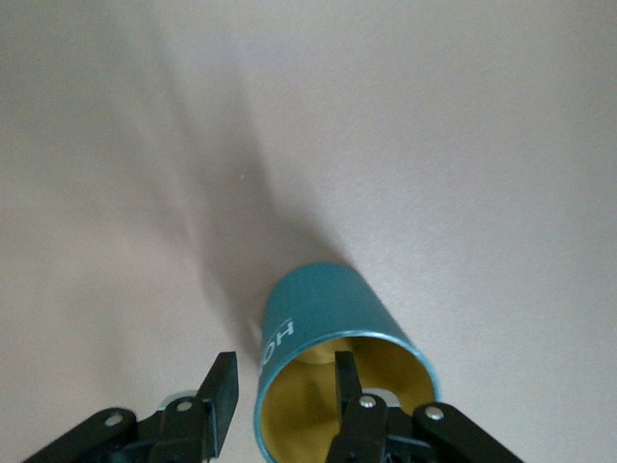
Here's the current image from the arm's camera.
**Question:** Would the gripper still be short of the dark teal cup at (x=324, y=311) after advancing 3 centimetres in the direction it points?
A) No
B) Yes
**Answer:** A

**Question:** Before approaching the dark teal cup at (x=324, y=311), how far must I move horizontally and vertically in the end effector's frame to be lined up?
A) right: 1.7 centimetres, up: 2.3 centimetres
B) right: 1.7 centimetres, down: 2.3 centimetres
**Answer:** A

